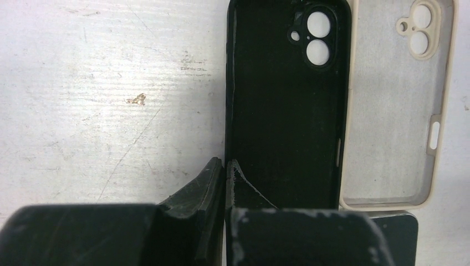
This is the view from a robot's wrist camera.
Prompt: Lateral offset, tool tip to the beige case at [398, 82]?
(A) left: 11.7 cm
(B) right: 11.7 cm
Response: (B) right: 11.7 cm

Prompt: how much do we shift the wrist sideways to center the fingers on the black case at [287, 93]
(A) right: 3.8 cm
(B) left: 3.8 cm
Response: (A) right: 3.8 cm

